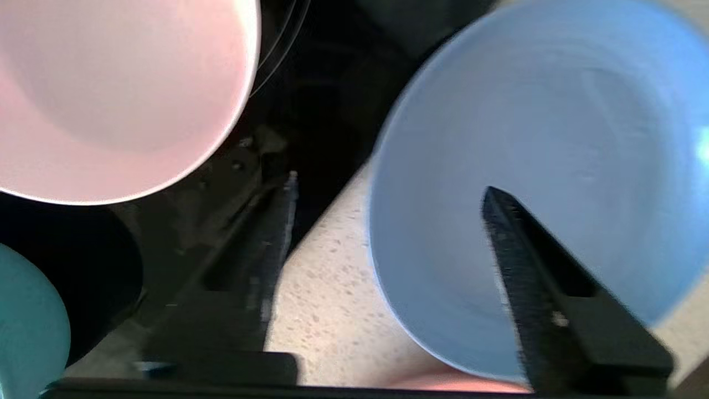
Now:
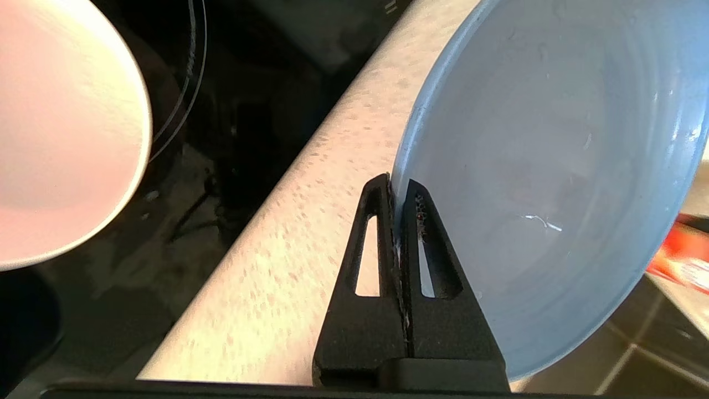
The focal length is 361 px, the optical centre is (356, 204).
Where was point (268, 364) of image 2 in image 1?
[356, 348]
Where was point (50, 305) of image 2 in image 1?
[134, 260]
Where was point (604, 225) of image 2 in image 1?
out of view
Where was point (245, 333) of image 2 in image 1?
[332, 311]
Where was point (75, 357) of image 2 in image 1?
[157, 318]
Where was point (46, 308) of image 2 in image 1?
[131, 263]
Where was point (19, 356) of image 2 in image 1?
[105, 310]
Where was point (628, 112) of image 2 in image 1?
out of view
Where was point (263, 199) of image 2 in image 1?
[364, 156]
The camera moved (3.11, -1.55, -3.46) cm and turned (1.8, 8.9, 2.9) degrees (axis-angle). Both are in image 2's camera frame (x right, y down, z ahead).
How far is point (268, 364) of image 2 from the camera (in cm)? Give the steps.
Same point in image 1: (356, 348)
Lens distortion: small
Without the rotation = (356, 348) rotated by (-1.8, -8.9, -2.9) degrees = (307, 364)
Shift in x = 307 - 268 = 39 px
Pixels from centre = 307 - 356 = -49 px
Depth = (focal length * move right - pixels from centre * move ahead) / shift = (361 * 3.11 - (-49) * (-3.46)) / 39 = (1122.71 - 169.54) / 39 = 953.17 / 39 = 24.4 cm
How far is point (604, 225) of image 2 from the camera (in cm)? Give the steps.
Same point in image 1: out of view, so can't triangulate
Depth by eye: about 20.2 cm
